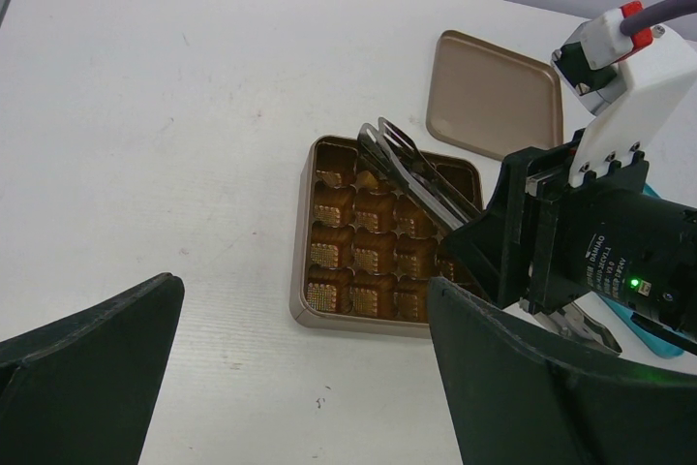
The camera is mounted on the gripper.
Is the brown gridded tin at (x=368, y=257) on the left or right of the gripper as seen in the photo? right
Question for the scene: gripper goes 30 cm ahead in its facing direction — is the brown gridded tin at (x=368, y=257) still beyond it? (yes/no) no
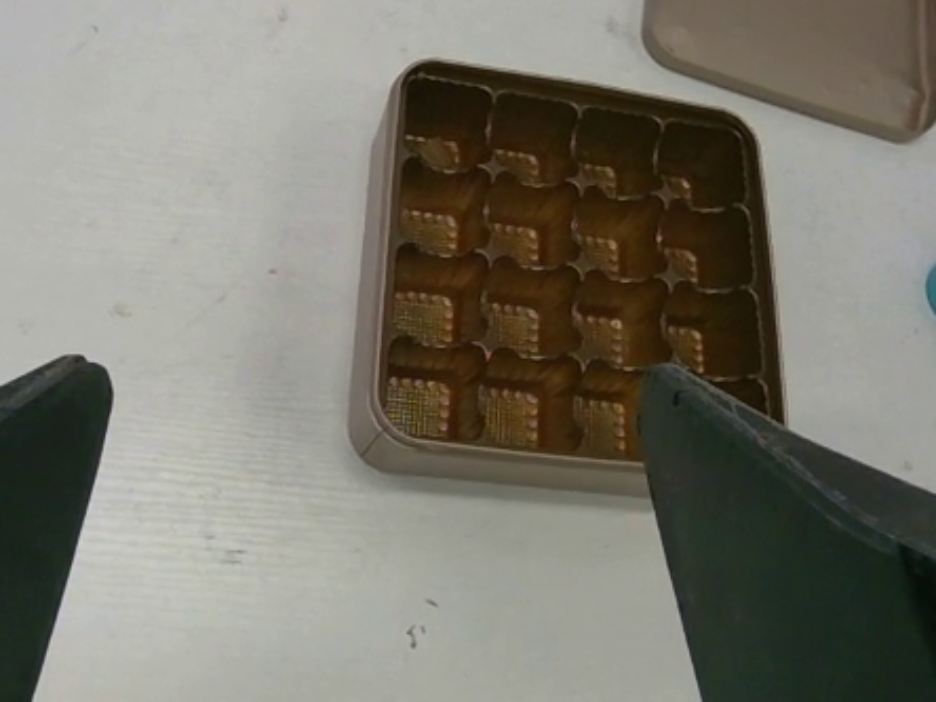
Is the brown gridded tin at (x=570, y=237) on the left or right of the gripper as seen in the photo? right
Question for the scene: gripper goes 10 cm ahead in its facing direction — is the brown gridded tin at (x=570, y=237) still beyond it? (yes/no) yes
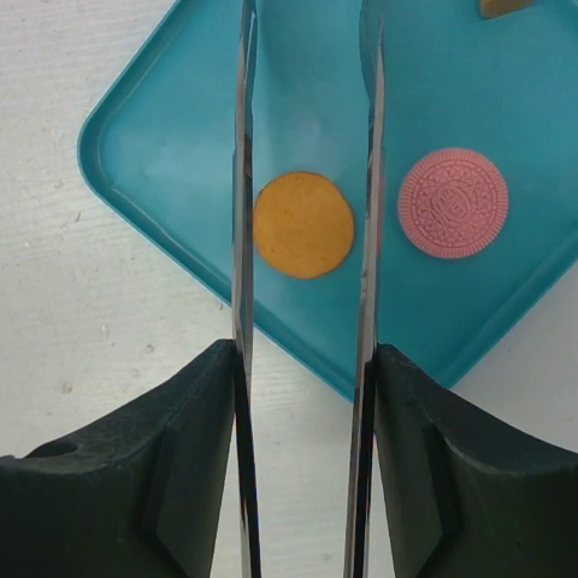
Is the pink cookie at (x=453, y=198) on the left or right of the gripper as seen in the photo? right
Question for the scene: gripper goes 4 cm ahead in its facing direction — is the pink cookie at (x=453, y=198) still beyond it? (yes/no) yes
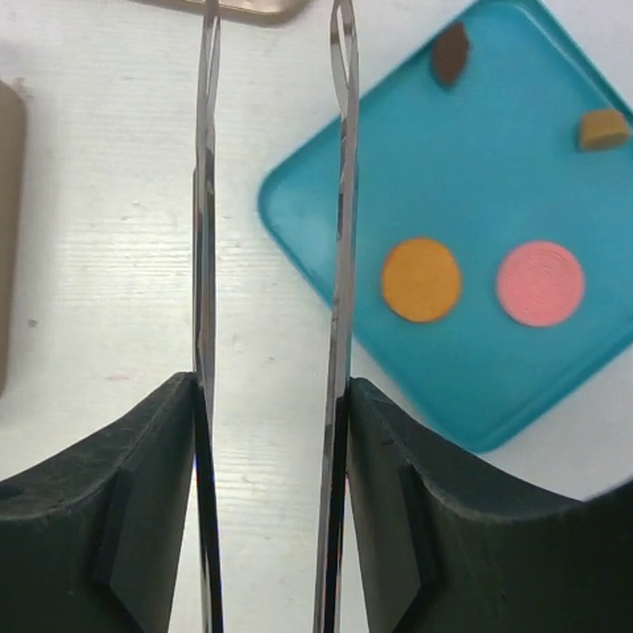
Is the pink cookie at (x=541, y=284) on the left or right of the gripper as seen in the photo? right
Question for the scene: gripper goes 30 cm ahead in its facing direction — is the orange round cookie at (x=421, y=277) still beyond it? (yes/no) no
